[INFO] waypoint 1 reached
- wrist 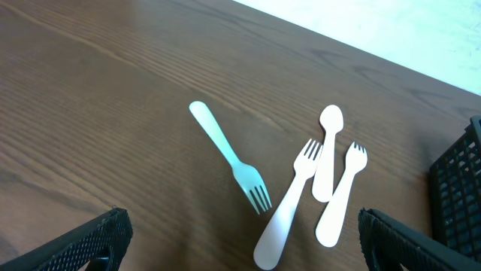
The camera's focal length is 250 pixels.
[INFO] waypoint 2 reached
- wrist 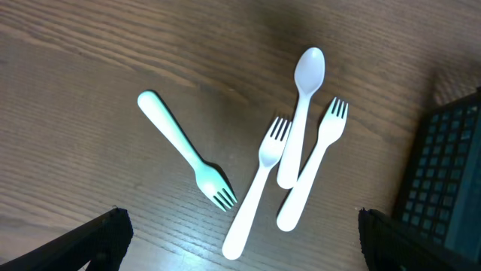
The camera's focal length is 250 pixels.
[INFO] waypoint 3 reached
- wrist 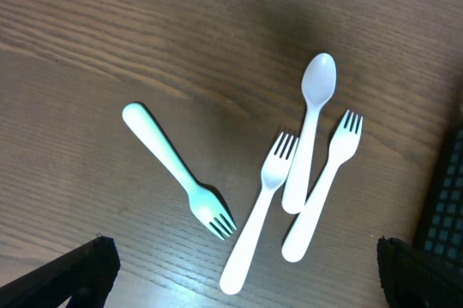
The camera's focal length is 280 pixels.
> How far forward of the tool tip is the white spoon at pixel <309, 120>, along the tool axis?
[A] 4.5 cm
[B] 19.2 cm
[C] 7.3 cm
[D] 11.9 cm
B
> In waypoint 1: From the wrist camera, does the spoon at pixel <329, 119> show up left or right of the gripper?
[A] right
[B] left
A
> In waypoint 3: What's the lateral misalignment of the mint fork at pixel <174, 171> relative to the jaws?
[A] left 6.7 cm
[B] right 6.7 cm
A
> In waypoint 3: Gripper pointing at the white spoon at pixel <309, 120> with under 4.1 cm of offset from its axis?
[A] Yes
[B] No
B
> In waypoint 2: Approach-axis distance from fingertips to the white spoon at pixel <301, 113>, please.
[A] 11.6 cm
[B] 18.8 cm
B
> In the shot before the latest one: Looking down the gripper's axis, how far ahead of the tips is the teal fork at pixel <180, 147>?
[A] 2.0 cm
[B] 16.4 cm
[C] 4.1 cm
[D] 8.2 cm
B
